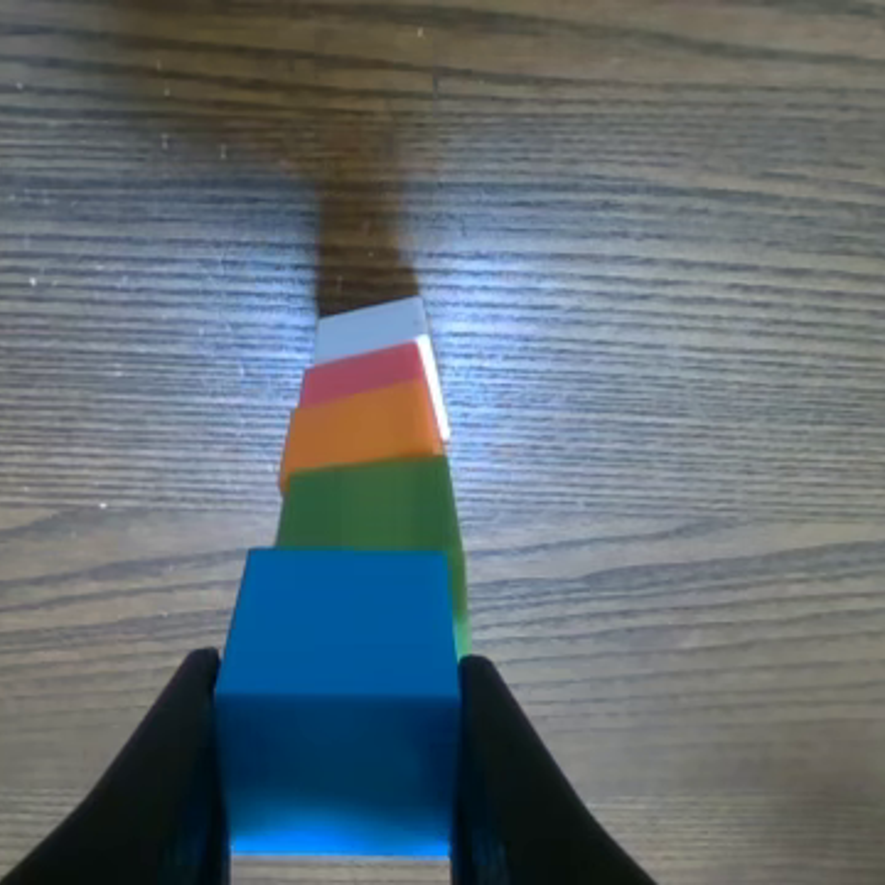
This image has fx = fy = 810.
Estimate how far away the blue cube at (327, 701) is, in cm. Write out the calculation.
Physical size ≈ 2.4 cm
Edge pixels: (214, 700), (458, 704)
Size in pixels = √((458 - 214)² + (704 - 700)²) = 244 px
Depth = focal length × physical size / size in pixels = 810 × 2.4 / 244 = 8.0 cm
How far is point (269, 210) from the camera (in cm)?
18.6
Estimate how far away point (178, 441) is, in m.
0.216
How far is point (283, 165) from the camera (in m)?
0.181
